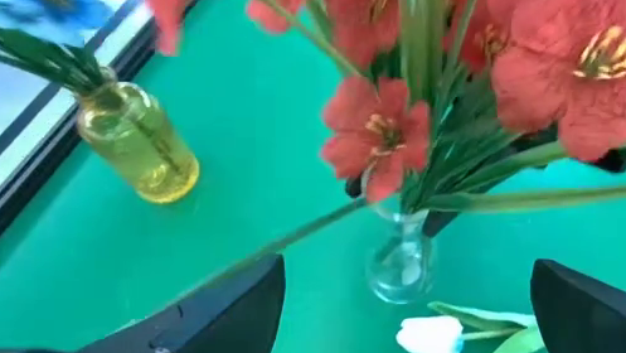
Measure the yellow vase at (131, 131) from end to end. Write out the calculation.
Real size ≈ 12.1 cm
Edges: (93, 93), (189, 189)
Size in pixels = √((189 - 93)² + (189 - 93)²) = 136 px
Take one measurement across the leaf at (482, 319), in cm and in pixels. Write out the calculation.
Real size ≈ 6.8 cm
Edges: (441, 313), (531, 326)
Size in pixels = √((531 - 441)² + (326 - 313)²) = 91 px
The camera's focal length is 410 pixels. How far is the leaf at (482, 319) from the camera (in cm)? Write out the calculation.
Depth = focal length · real size / size in pixels = 410 · 6.8 / 91 = 30.6 cm
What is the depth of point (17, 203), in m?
0.405
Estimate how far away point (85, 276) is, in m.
0.365
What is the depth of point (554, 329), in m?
0.093
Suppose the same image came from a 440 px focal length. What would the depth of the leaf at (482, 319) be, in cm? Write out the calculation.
Depth = focal length · real size / size in pixels = 440 · 6.8 / 91 = 32.9 cm
